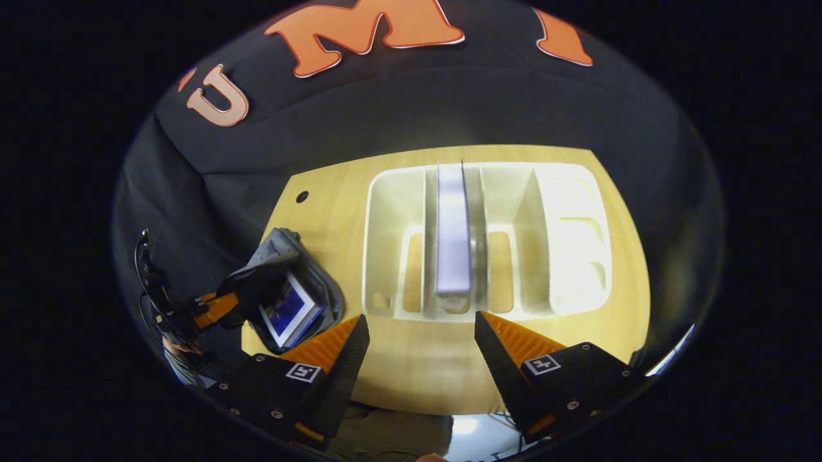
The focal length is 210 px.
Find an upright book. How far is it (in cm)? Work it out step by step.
Position in the image: (452, 237)
Edges: (437, 230), (469, 230)
Size in pixels = 469 - 437 = 32 px
Physical size ≈ 2.8 cm
Distance = focal length · physical size / size in pixels = 210 · 2.8 / 32 = 18.4 cm
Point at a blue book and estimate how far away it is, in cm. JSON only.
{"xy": [289, 311], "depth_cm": 36.1}
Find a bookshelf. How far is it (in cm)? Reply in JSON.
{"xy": [571, 244], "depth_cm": 20.6}
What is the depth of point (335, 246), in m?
0.49
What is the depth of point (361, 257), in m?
0.46
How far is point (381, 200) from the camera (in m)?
0.33
